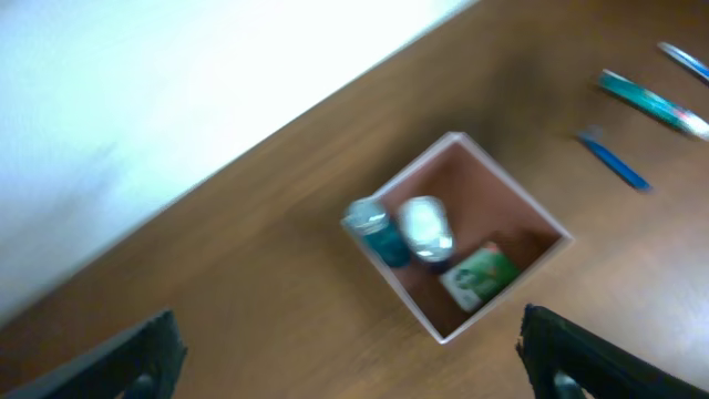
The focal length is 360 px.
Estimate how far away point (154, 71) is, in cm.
46.5
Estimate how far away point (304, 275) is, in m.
0.553
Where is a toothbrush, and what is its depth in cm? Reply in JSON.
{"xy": [636, 182], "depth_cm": 49.0}
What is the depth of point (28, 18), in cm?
35.7
